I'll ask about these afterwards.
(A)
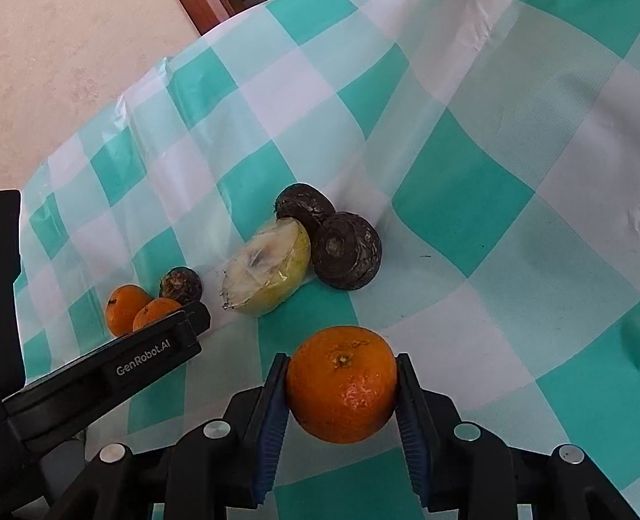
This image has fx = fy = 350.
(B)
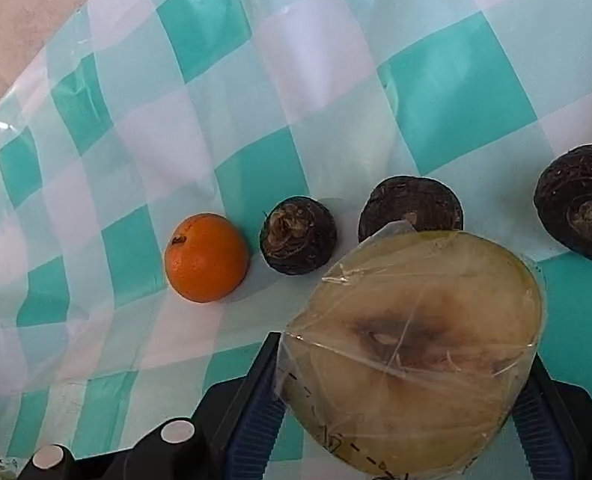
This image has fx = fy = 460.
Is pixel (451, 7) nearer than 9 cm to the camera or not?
no
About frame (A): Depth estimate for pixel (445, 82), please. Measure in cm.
Roughly 12.8 cm from the viewpoint.
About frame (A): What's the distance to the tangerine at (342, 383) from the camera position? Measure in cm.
9.5 cm, roughly.
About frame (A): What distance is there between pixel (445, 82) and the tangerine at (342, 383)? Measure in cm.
About 12.4 cm.
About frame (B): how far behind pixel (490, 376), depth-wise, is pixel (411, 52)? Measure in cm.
Roughly 10.5 cm farther from the camera.
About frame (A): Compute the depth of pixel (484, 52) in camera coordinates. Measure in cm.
Depth: 10.7 cm.
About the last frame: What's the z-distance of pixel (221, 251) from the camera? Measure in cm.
Roughly 22.5 cm.
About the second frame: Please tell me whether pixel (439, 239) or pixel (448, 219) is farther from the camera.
Pixel (448, 219) lies farther out.
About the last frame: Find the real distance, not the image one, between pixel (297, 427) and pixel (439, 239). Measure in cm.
Approximately 9.2 cm.
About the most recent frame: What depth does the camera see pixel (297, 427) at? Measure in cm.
It's about 16.1 cm away.
